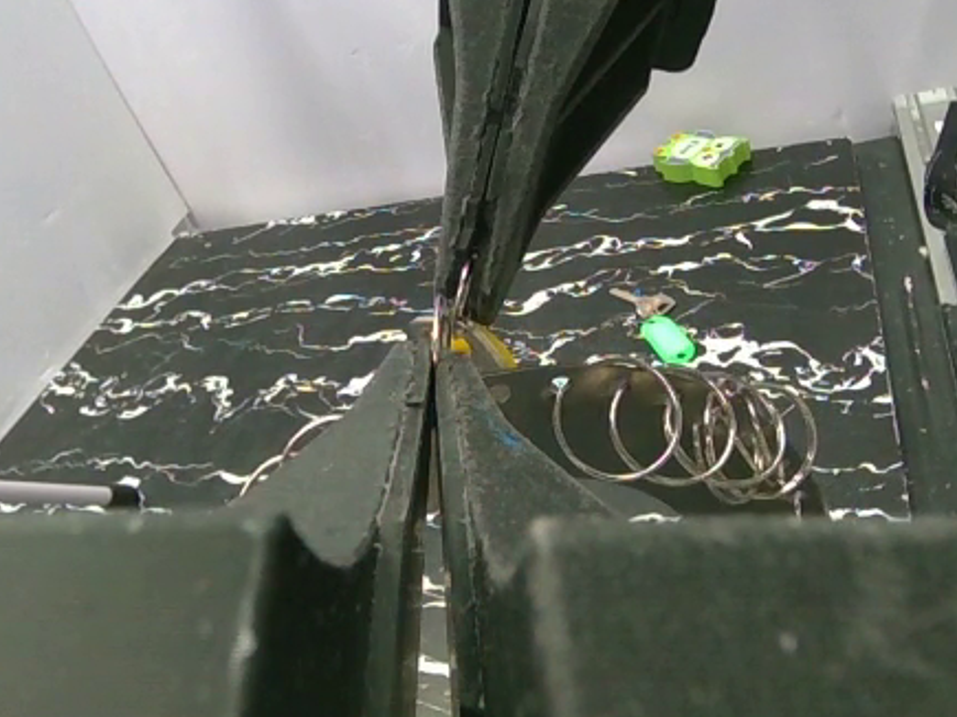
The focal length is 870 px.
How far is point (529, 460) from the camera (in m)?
0.09
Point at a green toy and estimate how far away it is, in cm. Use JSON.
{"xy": [702, 159], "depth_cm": 70.7}
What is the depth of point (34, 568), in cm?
3.2
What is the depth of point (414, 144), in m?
0.86
